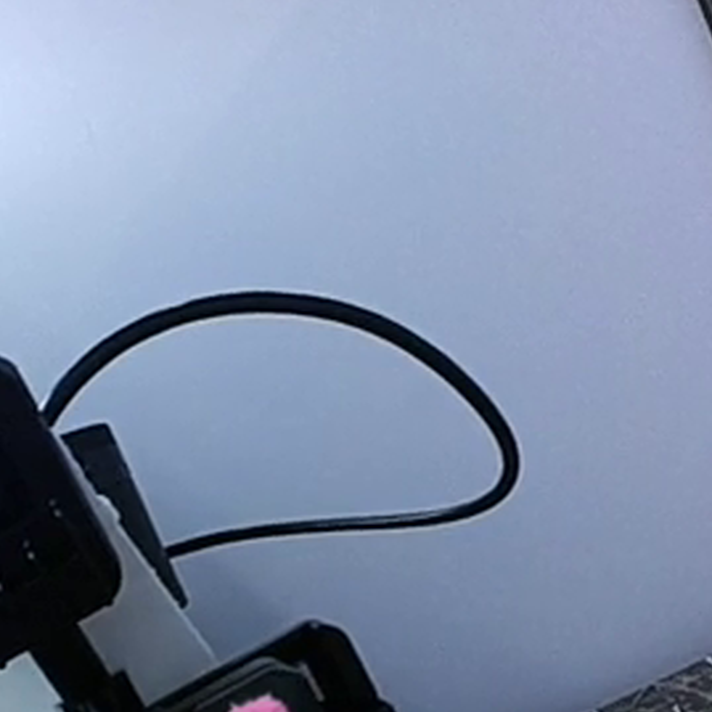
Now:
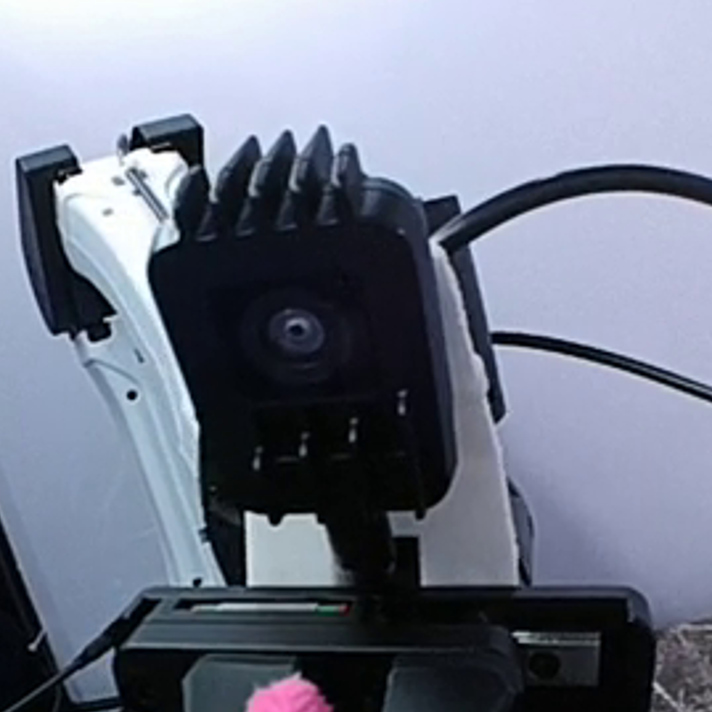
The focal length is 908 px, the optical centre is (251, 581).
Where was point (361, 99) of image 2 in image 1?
[103, 298]
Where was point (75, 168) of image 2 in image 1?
out of view
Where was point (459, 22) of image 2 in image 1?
[191, 210]
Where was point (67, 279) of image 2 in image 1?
out of view
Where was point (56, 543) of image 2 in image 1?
out of view
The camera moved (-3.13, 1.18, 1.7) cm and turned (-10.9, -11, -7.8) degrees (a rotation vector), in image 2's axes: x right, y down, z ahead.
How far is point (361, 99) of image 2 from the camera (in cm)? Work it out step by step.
In image 1: (103, 298)
Lens distortion: too large to triangulate
Depth: about 59.9 cm
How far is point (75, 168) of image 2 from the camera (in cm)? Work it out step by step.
In image 1: out of view, so can't triangulate
Depth: about 40.7 cm
